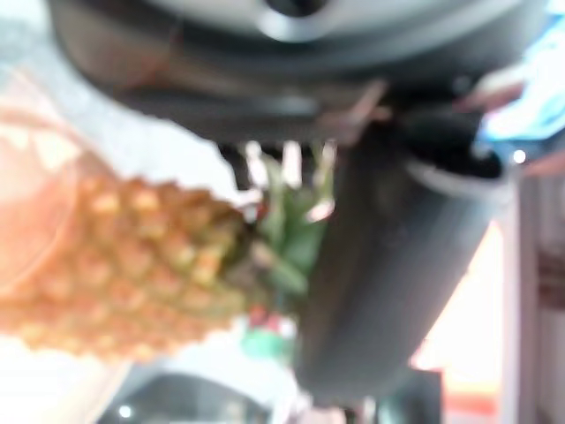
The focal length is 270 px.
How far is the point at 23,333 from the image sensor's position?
4.82 inches

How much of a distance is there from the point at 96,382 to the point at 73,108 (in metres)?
0.18

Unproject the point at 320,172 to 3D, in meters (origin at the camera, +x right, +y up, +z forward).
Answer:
(0.014, 0.027, 0.145)

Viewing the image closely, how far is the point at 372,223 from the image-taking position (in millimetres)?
68

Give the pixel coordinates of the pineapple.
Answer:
[116,266]

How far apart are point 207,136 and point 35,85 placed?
0.16 meters

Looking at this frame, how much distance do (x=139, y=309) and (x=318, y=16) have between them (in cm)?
13.8

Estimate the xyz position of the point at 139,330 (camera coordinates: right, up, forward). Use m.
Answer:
(-0.077, -0.054, 0.133)

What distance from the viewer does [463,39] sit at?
44mm

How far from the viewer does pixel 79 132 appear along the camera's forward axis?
0.17 metres

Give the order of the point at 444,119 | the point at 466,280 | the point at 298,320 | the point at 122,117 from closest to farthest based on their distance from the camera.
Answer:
the point at 444,119 → the point at 466,280 → the point at 298,320 → the point at 122,117

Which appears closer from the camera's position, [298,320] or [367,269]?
[367,269]

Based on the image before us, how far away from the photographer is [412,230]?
0.204 ft

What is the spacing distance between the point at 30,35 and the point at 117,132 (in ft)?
0.25

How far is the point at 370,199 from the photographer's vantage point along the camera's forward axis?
6.5 centimetres

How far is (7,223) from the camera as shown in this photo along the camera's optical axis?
12.8cm

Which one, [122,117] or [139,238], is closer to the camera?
[139,238]

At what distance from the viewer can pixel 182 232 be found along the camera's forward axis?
131 mm
